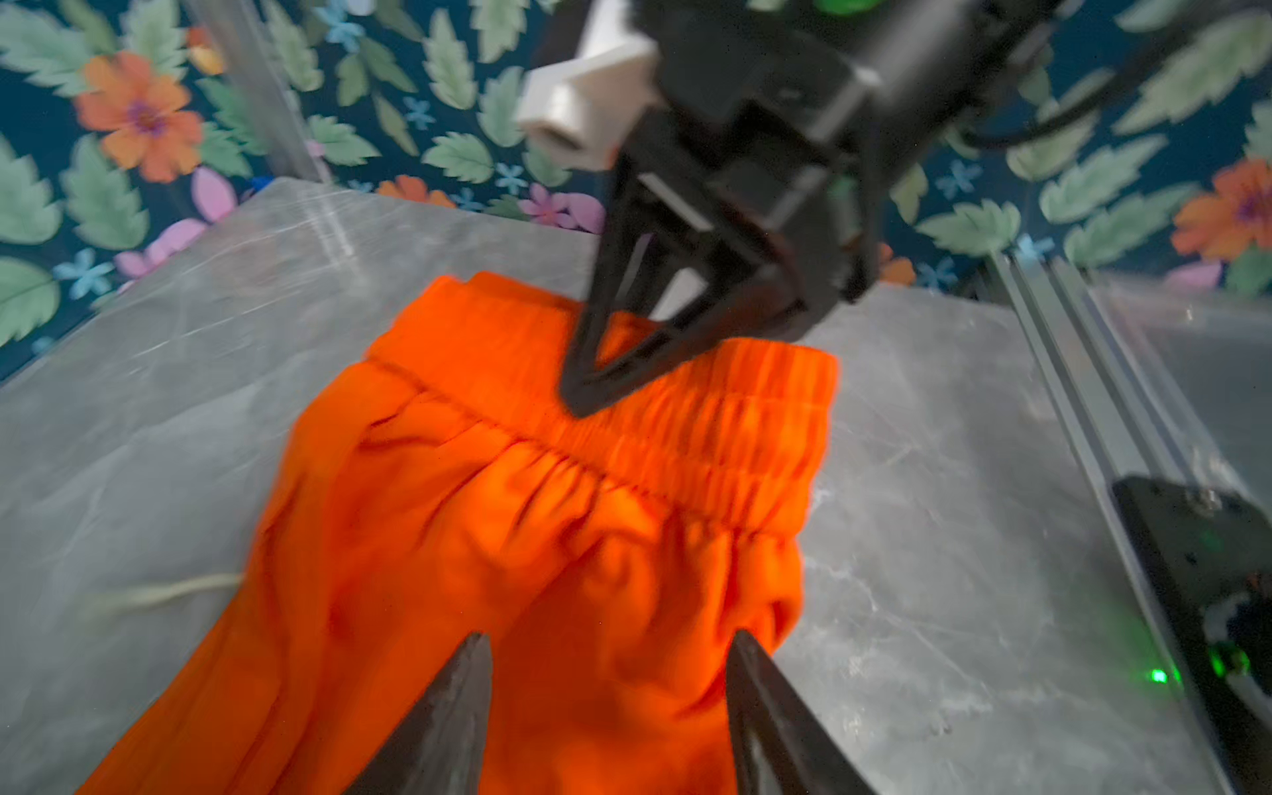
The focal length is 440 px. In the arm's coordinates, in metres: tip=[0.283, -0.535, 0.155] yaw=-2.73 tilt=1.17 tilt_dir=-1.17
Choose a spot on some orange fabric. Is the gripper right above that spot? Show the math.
Orange fabric: pixel (550, 524)
Spot straight below the gripper: (600, 737)
Offset right in the picture ≈ -0.018 m
Offset up in the picture ≈ 0.044 m
Picture right, in the arm's axes = (cos(yaw), sin(yaw)) = (cos(-2.73), sin(-2.73)) = (-0.916, -0.400)
Picture up, in the arm's axes = (-sin(yaw), cos(yaw)) = (0.400, -0.916)
Move = offset right · picture right + offset up · picture up = -0.018 · (-0.916, -0.400) + 0.044 · (0.400, -0.916) = (0.034, -0.033) m
New position = tip + move = (0.283, -0.535) + (0.034, -0.033) = (0.317, -0.568) m
Distance to move = √(0.034² + (-0.033)²) = 0.047 m
Lined up (within 0.02 m)? 0.047 ≥ 0.02, so no
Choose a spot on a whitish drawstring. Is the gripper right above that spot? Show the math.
Whitish drawstring: pixel (158, 595)
Spot straight below the gripper: (600, 737)
Offset right in the picture ≈ -0.226 m
Offset up in the picture ≈ 0.057 m
Picture right, in the arm's axes = (cos(yaw), sin(yaw)) = (cos(-2.73), sin(-2.73)) = (-0.916, -0.400)
Picture up, in the arm's axes = (-sin(yaw), cos(yaw)) = (0.400, -0.916)
Move = offset right · picture right + offset up · picture up = -0.226 · (-0.916, -0.400) + 0.057 · (0.400, -0.916) = (0.230, 0.038) m
New position = tip + move = (0.283, -0.535) + (0.230, 0.038) = (0.513, -0.497) m
Distance to move = √(0.230² + 0.038²) = 0.233 m
Lined up (within 0.02 m)? 0.233 ≥ 0.02, so no
